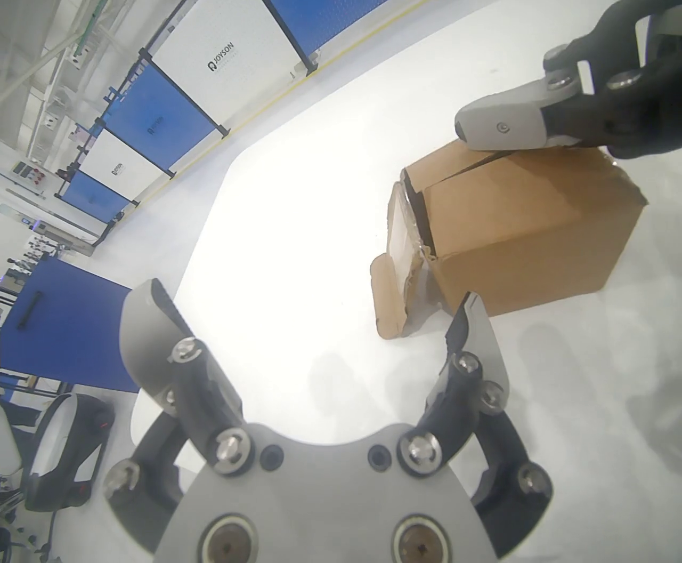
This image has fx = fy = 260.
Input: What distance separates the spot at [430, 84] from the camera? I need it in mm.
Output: I'd say 318 millimeters.
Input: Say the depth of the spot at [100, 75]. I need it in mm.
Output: I'd say 3359 millimeters.
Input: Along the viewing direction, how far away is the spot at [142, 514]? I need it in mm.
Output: About 55 millimeters.
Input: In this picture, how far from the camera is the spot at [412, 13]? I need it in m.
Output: Maybe 2.103 meters.
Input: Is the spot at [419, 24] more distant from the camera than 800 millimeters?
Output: yes
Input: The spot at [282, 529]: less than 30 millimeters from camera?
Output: no
